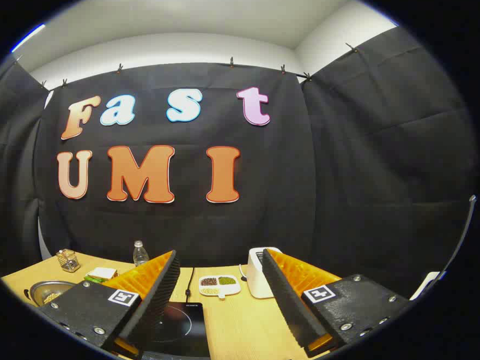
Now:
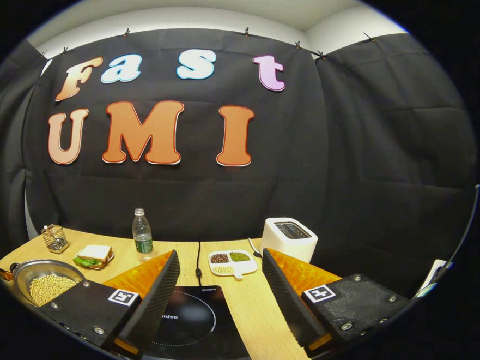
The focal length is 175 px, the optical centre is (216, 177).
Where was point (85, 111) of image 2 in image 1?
[89, 152]
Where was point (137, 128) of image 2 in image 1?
[135, 171]
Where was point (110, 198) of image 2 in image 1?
[116, 230]
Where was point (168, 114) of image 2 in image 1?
[161, 158]
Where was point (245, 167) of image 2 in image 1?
[233, 203]
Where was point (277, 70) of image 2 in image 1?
[262, 102]
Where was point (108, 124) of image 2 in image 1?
[109, 166]
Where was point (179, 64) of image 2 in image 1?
[168, 106]
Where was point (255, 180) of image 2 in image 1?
[243, 213]
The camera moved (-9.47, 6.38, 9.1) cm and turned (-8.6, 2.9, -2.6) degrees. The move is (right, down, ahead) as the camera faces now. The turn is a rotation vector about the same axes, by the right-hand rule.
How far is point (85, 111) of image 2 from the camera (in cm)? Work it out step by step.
In image 1: (89, 152)
Lens distortion: too large to triangulate
Depth by eye ≈ 61.7 cm
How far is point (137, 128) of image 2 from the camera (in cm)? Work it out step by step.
In image 1: (135, 171)
Lens distortion: too large to triangulate
Depth by eye ≈ 68.0 cm
